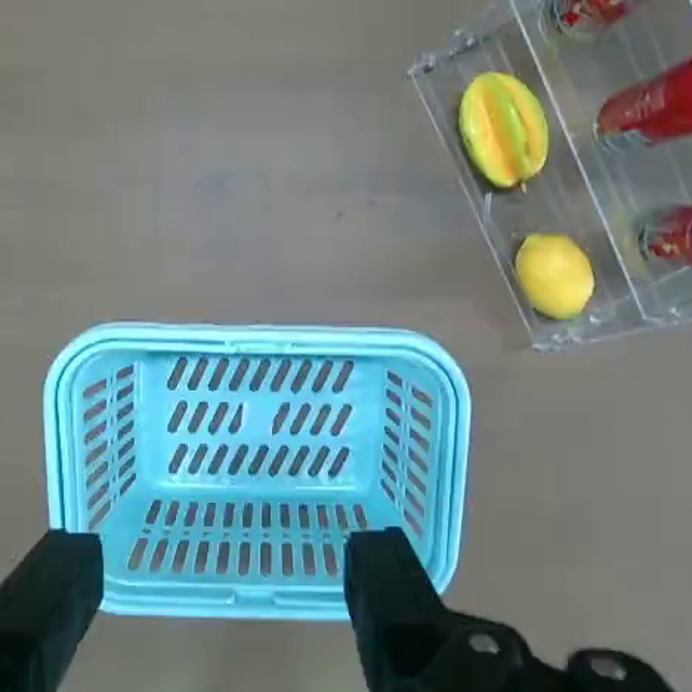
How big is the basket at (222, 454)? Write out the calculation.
Real span ≈ 32.0 cm
Edge pixels: (47, 468), (464, 476)
Apparent span = sqrt((464 - 47)^2 + (476 - 468)^2) = 417 px
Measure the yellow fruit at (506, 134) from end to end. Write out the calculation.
Real span ≈ 10.2 cm
Edge pixels: (478, 76), (528, 178)
Apparent span = sqrt((528 - 478)^2 + (178 - 76)^2) = 114 px
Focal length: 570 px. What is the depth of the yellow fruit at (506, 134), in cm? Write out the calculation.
Depth = focal length * real span / apparent span = 570 * 10.2 / 114 = 51.0 cm
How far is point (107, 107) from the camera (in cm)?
56.5
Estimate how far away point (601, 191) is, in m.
0.572
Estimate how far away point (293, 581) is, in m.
0.479
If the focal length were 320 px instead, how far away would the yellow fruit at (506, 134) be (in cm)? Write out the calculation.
Depth = focal length * real span / apparent span = 320 * 10.2 / 114 = 28.6 cm
